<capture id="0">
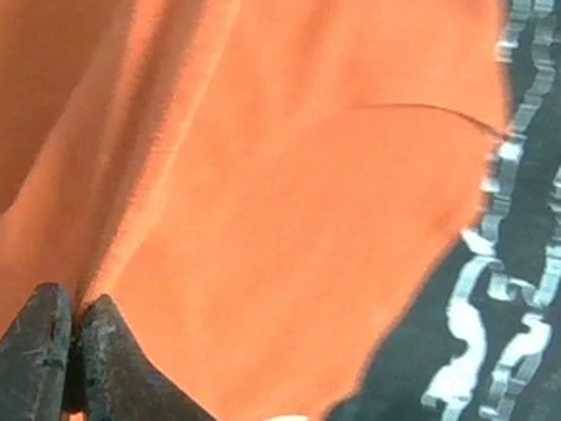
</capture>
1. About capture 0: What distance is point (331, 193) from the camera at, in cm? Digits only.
29.3
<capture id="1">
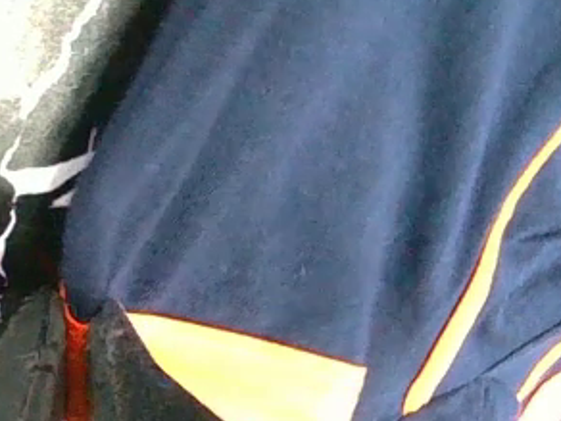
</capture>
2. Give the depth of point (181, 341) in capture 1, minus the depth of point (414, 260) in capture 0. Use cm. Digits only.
-15.0
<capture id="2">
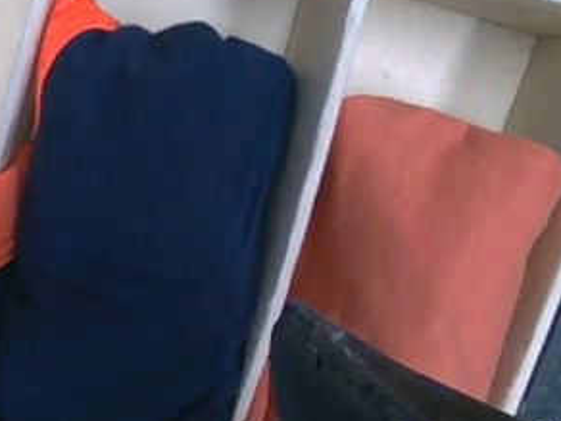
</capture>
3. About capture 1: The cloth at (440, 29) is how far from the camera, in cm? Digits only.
17.0
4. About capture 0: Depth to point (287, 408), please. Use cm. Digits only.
30.7
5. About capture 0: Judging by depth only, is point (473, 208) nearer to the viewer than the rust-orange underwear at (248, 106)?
no
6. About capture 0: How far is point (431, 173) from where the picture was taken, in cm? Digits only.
31.8
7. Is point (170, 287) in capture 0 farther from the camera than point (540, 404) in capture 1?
no
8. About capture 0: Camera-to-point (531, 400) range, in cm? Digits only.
40.7
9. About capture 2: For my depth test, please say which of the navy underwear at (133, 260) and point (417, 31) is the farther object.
point (417, 31)
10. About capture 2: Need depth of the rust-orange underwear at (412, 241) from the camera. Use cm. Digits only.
17.5
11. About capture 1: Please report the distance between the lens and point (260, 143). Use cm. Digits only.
15.5
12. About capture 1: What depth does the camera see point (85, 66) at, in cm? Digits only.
12.3
